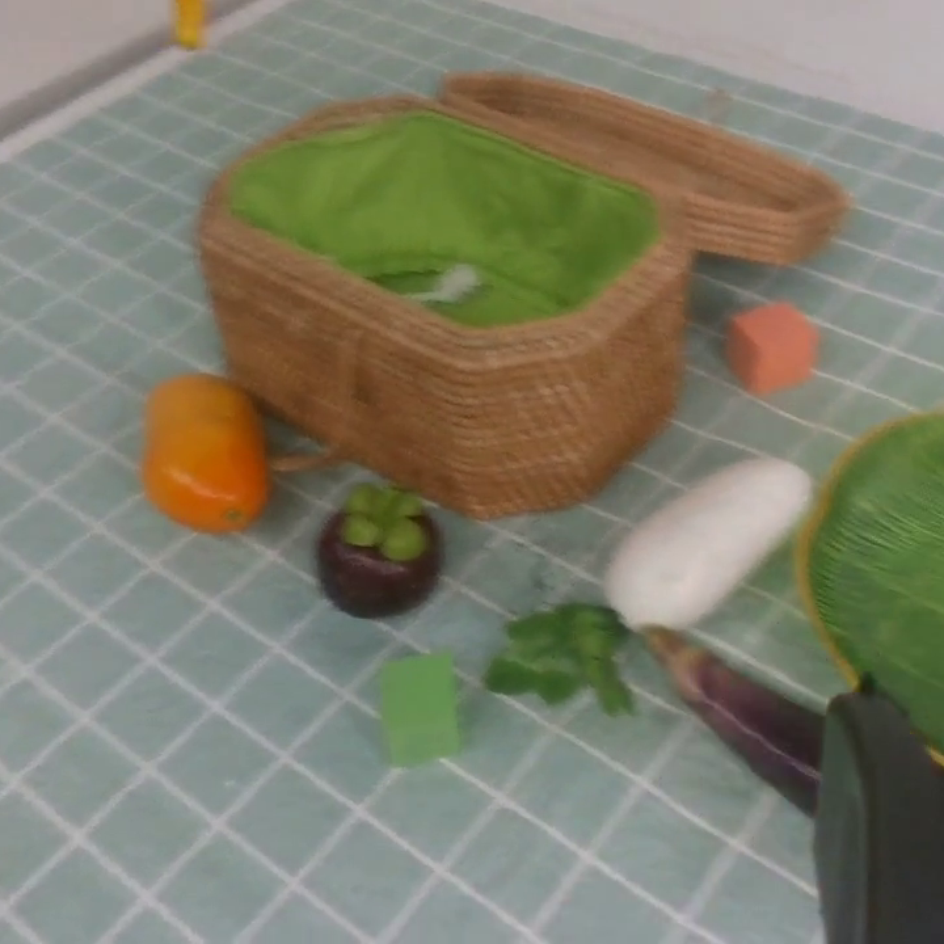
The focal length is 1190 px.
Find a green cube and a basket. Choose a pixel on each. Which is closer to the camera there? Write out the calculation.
Green cube: pixel (420, 683), depth ≈ 53.2 cm
Basket: pixel (763, 205), depth ≈ 73.8 cm
Compare the depths: 53.2 < 73.8
Closer: green cube
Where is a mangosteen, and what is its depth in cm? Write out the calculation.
Location: (379, 539)
Edge pixels: (378, 485), (378, 618)
Apparent size = 618 - 485 = 133 px
True size ≈ 6.5 cm
Depth = focal length · true size / apparent size = 1190 · 6.5 / 133 = 58.2 cm
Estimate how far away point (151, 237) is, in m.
0.86
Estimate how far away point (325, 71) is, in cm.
101.8
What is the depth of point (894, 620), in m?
0.57
